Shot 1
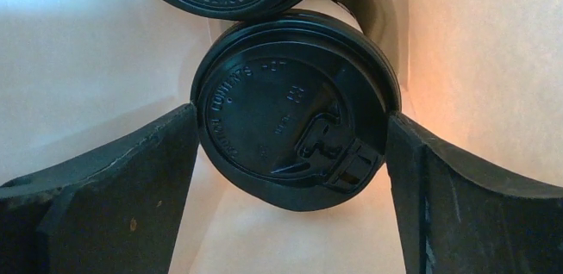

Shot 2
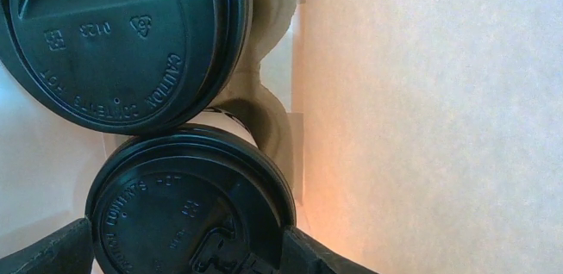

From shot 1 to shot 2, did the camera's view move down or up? up
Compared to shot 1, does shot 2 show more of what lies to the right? yes
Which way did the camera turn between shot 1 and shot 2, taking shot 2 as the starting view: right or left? left
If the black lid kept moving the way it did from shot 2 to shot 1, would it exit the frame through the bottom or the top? the top
